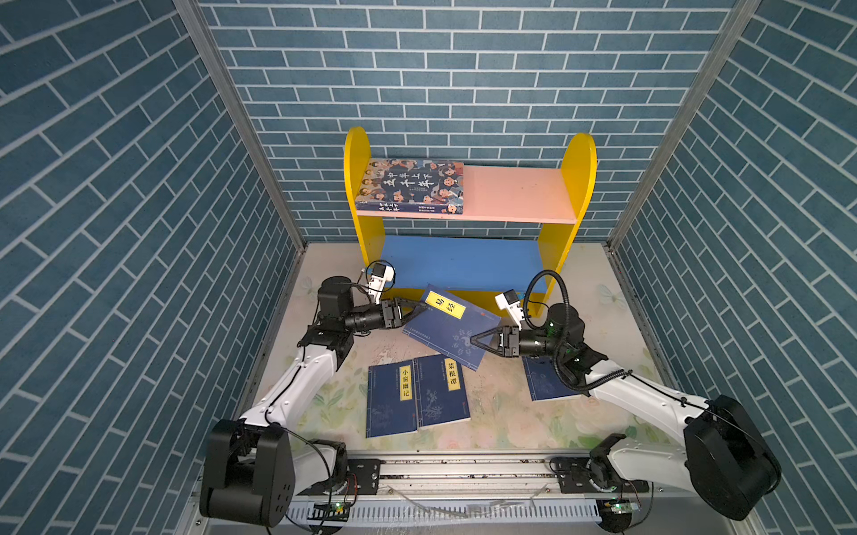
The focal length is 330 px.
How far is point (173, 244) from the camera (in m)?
0.687
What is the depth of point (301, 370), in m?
0.530
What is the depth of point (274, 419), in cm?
43.8
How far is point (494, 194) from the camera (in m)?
0.786
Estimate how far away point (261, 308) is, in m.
1.019
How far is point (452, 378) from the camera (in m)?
0.894
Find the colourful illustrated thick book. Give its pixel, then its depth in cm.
(384, 186), 75.7 cm
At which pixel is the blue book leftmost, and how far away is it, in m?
(391, 404), 0.852 m
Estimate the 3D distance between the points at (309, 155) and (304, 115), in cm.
12.4
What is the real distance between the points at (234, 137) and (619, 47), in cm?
102.4
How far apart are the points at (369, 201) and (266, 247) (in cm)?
54.4
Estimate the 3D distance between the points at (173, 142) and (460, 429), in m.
0.915
